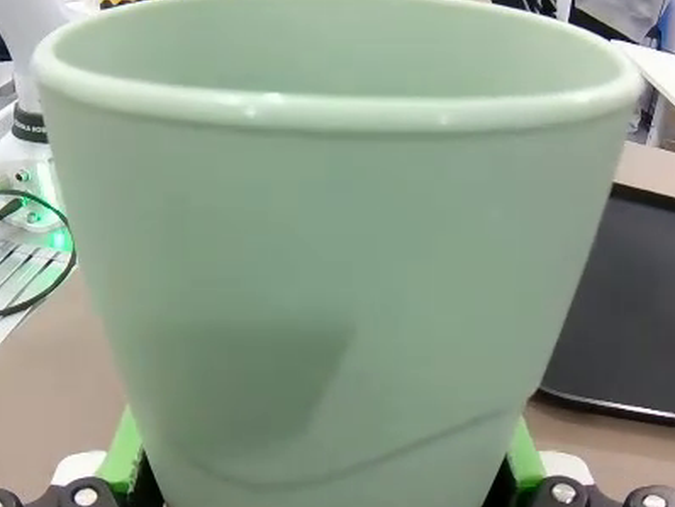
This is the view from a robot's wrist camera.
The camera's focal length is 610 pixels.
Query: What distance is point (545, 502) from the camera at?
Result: 0.093 meters
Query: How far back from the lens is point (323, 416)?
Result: 0.071 meters
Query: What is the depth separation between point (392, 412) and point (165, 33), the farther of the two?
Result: 0.033 meters
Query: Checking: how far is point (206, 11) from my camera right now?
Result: 0.109 meters
